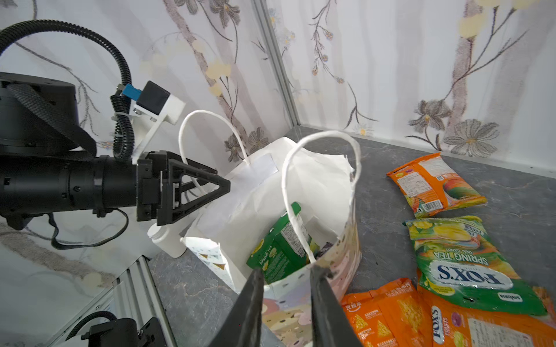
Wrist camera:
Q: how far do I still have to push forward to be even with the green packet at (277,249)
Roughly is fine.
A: Roughly 19 cm.
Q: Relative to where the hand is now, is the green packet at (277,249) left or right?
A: I'm going with left.
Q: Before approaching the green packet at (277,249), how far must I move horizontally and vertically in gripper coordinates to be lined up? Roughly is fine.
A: Shift 1 cm left and 19 cm down.
